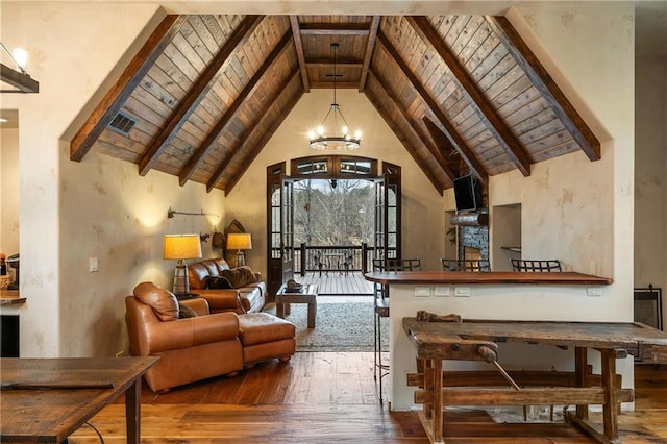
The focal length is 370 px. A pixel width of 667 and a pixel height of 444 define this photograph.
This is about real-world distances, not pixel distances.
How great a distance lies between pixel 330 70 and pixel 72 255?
16.8 feet

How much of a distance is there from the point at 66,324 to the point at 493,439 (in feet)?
11.2

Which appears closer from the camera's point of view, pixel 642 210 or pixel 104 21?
pixel 104 21

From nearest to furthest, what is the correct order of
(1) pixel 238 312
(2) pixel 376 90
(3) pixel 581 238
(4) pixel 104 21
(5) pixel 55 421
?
(5) pixel 55 421
(4) pixel 104 21
(3) pixel 581 238
(1) pixel 238 312
(2) pixel 376 90

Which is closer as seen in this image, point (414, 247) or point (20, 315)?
point (20, 315)

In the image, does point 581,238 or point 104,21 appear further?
point 581,238

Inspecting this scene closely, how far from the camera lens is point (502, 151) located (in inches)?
195

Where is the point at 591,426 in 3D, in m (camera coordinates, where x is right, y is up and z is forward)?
(1.82, -1.45, 2.64)

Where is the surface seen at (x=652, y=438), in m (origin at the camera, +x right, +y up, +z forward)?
(2.18, -1.48, 2.56)

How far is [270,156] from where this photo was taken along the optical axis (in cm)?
779

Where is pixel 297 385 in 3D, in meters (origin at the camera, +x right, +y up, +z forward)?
(-0.33, -1.49, 3.42)

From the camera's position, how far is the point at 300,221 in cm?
1226

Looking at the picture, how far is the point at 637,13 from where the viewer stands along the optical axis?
3.03m

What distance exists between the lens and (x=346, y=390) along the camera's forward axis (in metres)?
3.32

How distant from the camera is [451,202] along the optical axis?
7465 millimetres

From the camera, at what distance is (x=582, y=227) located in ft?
11.4

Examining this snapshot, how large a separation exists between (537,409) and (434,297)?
116 centimetres

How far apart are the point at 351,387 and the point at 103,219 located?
2.93 m

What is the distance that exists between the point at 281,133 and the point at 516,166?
463 cm

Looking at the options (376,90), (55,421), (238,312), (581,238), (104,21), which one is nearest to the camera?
(55,421)

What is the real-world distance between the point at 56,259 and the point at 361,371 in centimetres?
287

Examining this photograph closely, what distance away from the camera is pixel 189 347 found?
3.33 m

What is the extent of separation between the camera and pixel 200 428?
267 cm
